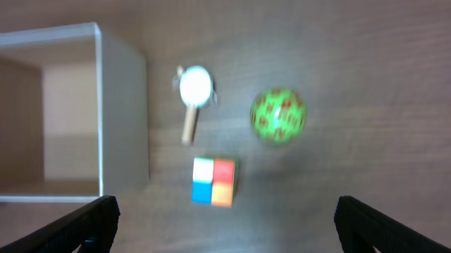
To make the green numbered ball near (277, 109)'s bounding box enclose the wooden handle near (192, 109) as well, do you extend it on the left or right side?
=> Left
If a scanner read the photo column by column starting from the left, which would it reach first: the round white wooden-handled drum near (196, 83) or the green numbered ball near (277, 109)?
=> The round white wooden-handled drum
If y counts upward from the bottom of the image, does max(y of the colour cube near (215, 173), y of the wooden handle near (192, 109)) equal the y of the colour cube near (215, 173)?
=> No
